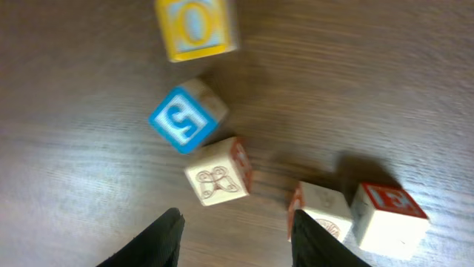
Question: What's the minimum gripper opening that fits around the pale block at pixel (x=218, y=170)?
Answer: 1.6 inches, roughly.

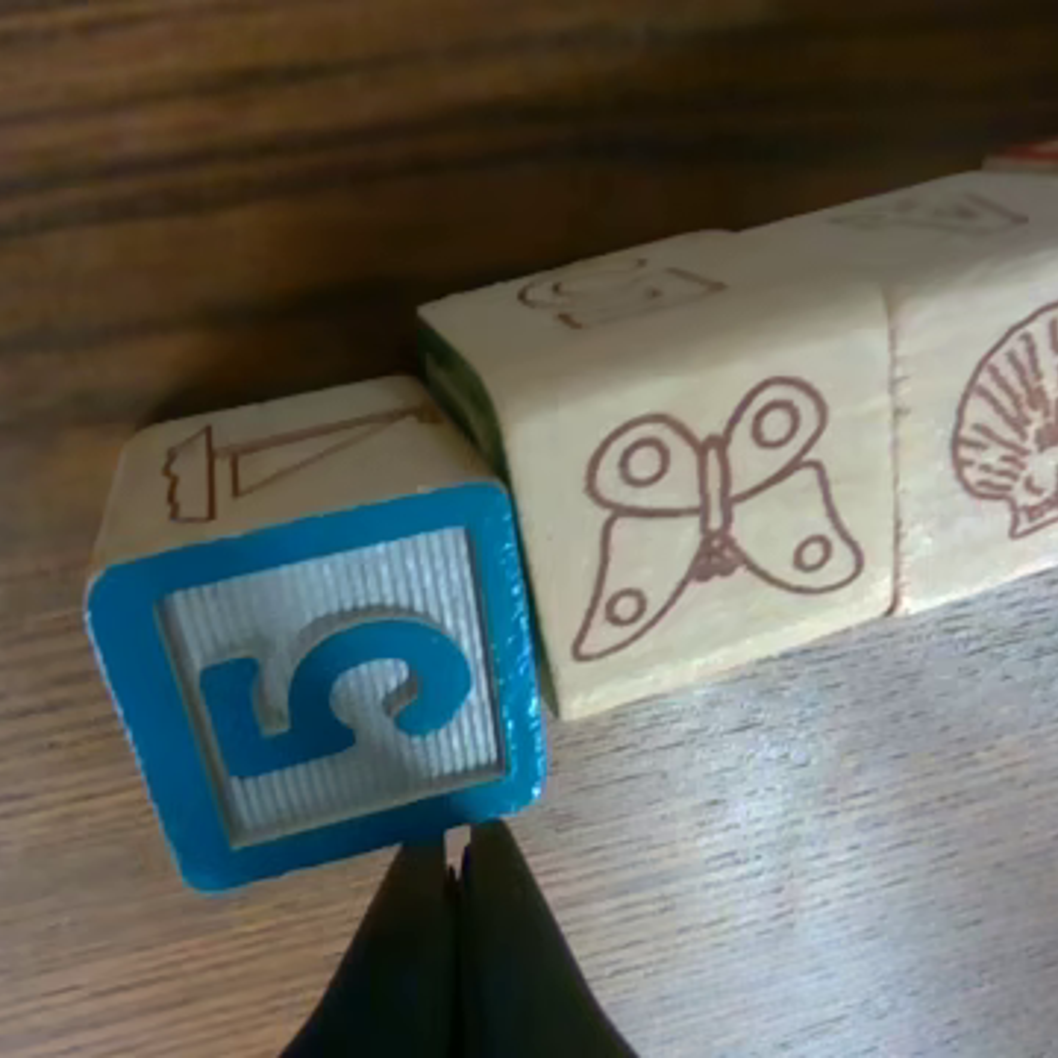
Question: What's the minimum gripper opening that fits around the blue-faced block at pixel (x=304, y=598)?
Answer: 1.2 inches, roughly.

